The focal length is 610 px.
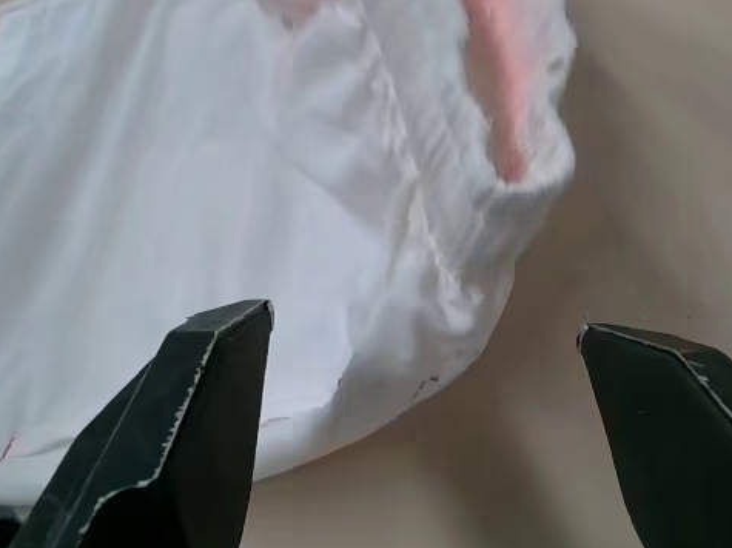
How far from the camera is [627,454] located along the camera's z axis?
83mm

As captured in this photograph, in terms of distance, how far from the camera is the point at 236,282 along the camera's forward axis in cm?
18.1

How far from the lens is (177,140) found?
23.4 cm

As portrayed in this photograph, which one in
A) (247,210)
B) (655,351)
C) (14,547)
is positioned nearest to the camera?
(14,547)

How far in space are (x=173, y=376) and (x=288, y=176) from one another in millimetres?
125

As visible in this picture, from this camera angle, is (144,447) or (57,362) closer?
(144,447)

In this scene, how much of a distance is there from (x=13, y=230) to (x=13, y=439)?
94 mm

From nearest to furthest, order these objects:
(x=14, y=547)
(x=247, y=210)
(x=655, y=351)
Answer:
(x=14, y=547) < (x=655, y=351) < (x=247, y=210)

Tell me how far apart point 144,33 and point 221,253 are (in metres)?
0.137

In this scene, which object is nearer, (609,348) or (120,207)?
(609,348)

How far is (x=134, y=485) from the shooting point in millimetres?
56

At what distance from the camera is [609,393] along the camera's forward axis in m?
0.091

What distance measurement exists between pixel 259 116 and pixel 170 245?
5.4 centimetres

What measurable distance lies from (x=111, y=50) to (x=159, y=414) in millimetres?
261

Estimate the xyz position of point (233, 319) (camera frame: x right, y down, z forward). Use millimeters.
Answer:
(-18, 6, 83)

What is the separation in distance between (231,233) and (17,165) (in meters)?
0.140

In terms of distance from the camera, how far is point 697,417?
66mm

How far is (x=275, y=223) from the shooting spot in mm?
182

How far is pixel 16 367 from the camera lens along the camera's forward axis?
21.7 centimetres

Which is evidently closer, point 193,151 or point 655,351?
point 655,351

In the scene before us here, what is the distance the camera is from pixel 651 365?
77mm

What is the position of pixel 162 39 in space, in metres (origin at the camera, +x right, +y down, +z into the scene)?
(-0.087, -0.101, 0.262)

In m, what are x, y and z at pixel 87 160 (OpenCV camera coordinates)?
(-0.116, -0.047, 0.254)
